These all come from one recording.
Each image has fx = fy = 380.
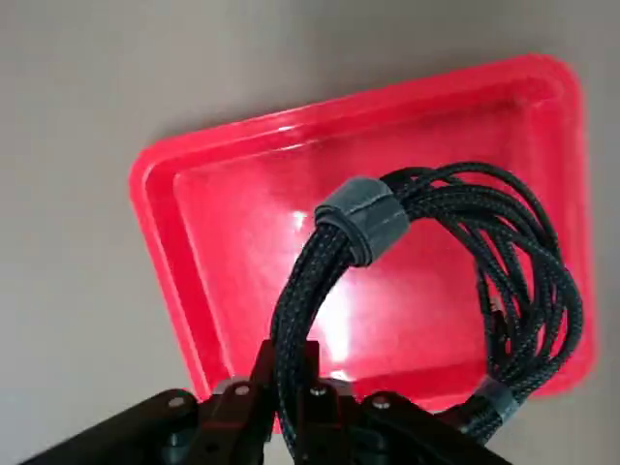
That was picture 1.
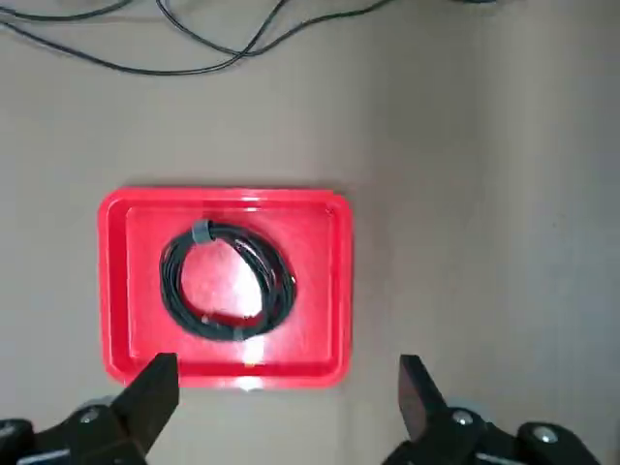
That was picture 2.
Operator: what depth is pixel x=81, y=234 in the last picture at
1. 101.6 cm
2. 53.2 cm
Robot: 2
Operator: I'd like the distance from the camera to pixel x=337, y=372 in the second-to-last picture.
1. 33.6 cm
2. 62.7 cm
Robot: 1
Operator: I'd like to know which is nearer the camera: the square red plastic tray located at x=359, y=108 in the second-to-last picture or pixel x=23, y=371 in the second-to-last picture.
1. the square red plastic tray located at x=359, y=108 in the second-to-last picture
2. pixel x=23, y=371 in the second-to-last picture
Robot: 1
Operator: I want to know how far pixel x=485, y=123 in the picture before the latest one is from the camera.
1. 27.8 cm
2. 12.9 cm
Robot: 1
